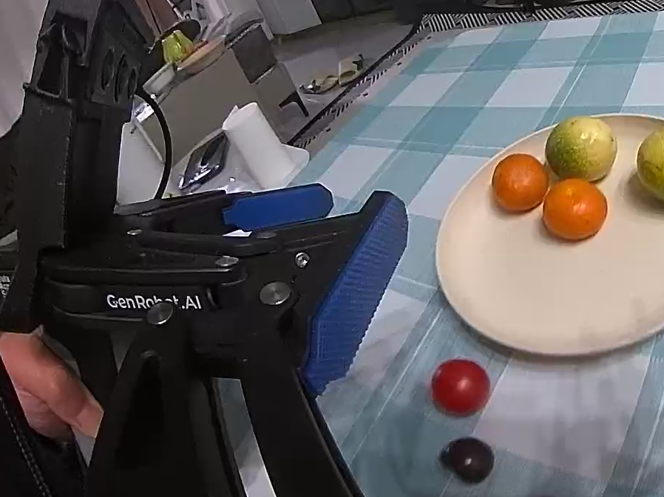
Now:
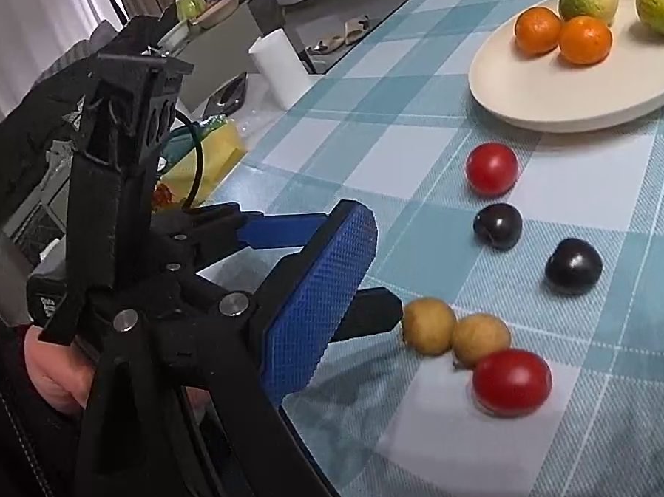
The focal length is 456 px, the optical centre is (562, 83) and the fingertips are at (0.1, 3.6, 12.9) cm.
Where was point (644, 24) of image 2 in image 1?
[646, 187]
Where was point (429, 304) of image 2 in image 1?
out of view
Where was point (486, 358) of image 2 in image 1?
out of view
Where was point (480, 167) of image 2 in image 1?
[448, 386]
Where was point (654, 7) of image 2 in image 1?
[658, 175]
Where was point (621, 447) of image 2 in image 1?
out of view
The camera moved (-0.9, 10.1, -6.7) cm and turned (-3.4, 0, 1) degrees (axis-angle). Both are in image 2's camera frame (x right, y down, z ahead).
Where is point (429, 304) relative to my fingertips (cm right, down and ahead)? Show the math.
Same point in image 1: out of view, so can't triangulate
Depth by eye ~ 19.4 cm
Right of the camera ~ -6.4 cm
Down from the camera ~ 10.7 cm
From the fingertips = (right, down, depth) - fingertips = (-6.4, 10.7, 19.4) - (0.1, 3.6, 12.9) = (-6.5, 7.1, 6.5) cm
Is that point where the fingertips would close? no
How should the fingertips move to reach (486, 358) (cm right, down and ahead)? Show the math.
Same point in image 1: out of view, so can't triangulate
Depth by eye ~ 16.3 cm
Right of the camera ~ -3.2 cm
Down from the camera ~ 11.5 cm
From the fingertips = (right, down, depth) - fingertips = (-3.2, 11.5, 16.3) - (0.1, 3.6, 12.9) = (-3.3, 7.9, 3.4) cm
Is that point where the fingertips would close? no
